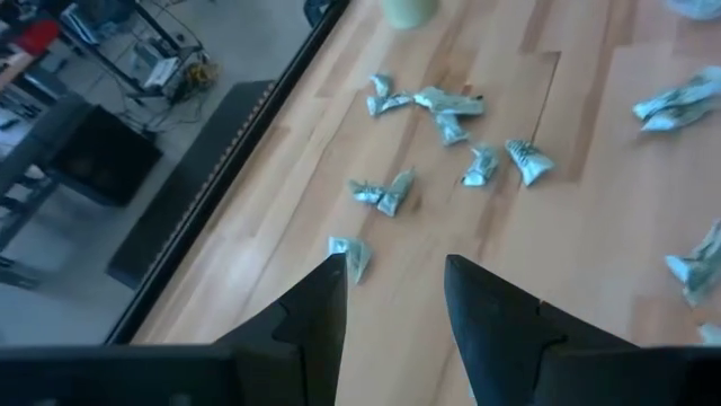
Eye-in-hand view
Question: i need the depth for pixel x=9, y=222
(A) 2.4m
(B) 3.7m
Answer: (A) 2.4m

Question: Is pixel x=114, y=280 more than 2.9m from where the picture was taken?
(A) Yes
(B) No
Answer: (B) No

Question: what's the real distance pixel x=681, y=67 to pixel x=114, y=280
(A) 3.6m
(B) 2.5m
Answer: (B) 2.5m

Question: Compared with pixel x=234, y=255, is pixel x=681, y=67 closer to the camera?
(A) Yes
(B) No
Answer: (A) Yes

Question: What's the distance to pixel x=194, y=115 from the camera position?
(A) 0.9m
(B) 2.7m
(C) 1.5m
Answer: (B) 2.7m

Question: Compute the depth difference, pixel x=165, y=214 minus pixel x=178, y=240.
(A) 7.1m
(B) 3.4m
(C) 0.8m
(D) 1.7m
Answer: (D) 1.7m

